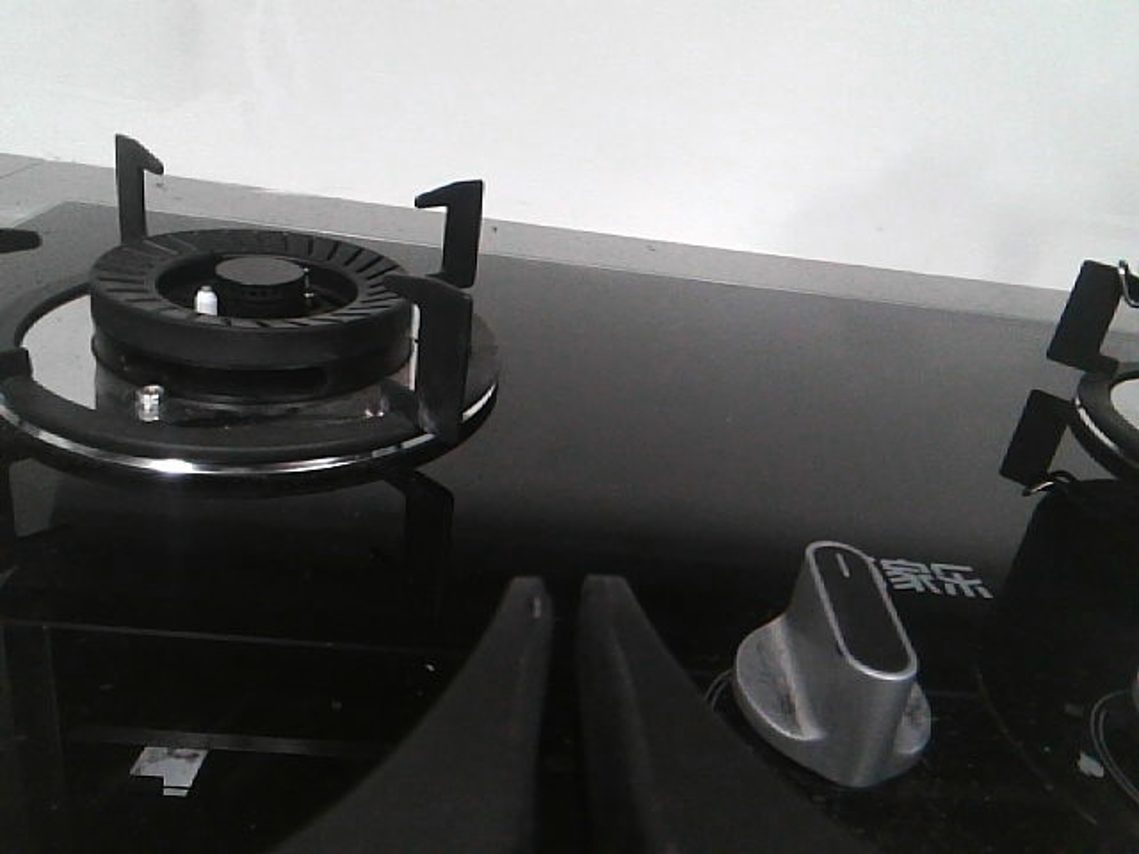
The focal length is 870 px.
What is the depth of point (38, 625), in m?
0.201
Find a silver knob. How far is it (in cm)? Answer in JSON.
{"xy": [835, 664], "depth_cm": 17.6}
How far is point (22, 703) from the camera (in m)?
0.181
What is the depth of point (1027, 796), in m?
0.191
